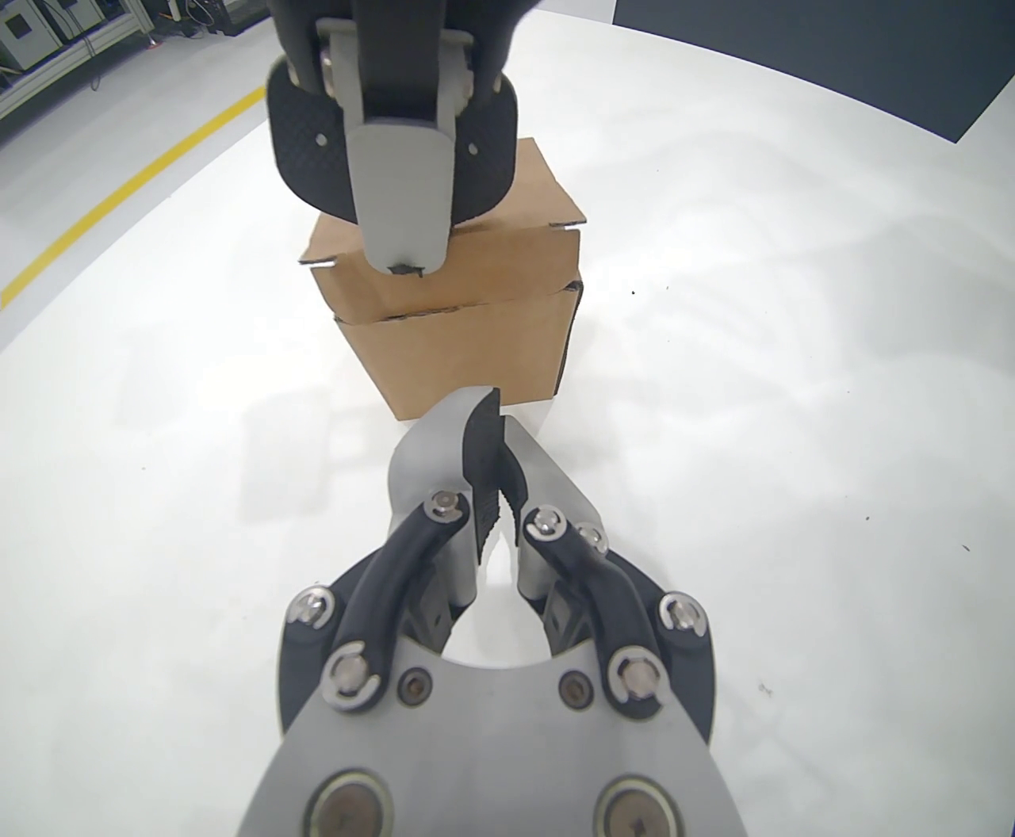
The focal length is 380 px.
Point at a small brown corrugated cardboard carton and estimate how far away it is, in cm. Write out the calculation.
Pixel: (492, 318)
Edges: (347, 339), (578, 252)
Apparent size = sqrt((578 - 347)**2 + (339 - 252)**2) = 247 px
True size ~ 8.9 cm
Depth = focal length * true size / apparent size = 380 * 8.9 / 247 = 13.7 cm
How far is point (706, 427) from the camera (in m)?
0.18
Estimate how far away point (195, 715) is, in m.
0.14
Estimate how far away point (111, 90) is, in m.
1.67
